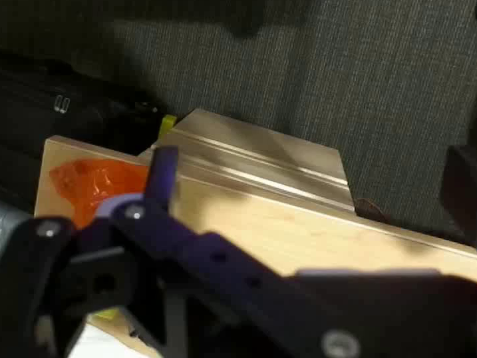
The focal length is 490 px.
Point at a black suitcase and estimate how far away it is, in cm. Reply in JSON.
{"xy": [17, 99], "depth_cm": 122.9}
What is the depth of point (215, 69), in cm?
138.5
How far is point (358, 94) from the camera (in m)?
1.33
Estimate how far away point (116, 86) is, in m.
1.40
